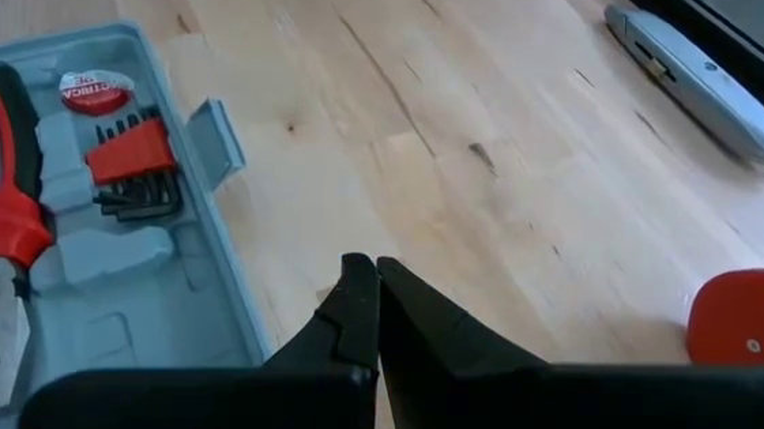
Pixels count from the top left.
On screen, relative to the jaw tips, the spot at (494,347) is lower.
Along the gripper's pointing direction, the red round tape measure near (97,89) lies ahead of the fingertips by 130 millimeters.
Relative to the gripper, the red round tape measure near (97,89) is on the left.
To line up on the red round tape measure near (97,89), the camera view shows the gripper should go up.
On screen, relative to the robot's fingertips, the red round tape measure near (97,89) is higher.
